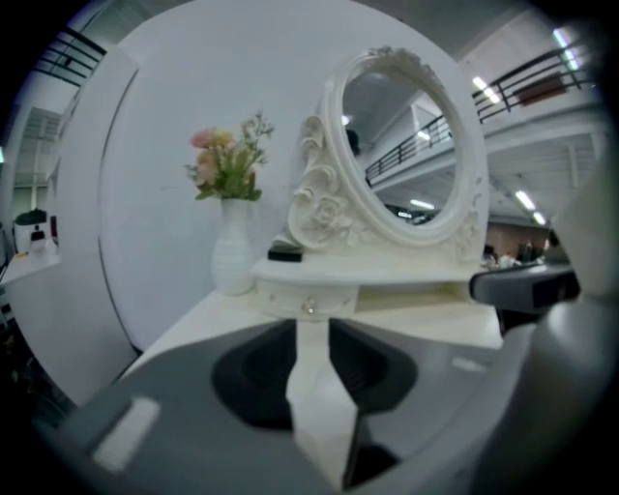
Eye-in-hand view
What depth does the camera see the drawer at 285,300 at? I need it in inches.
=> 8.8 inches
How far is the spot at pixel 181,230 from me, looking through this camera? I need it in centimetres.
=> 35.3 centimetres
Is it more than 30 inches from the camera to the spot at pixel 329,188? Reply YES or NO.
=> NO
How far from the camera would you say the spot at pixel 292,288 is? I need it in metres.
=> 0.219 metres
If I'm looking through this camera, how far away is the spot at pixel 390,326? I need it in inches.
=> 8.9 inches
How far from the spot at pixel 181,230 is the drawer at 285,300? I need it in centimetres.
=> 39.6 centimetres
